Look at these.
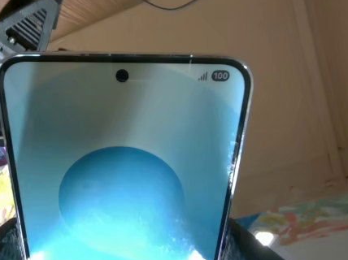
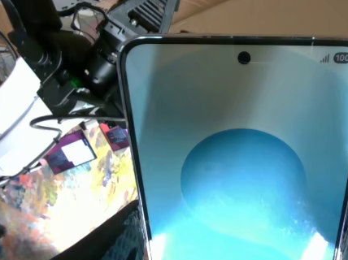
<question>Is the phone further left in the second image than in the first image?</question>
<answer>no</answer>
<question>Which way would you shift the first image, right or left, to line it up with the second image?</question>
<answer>right</answer>
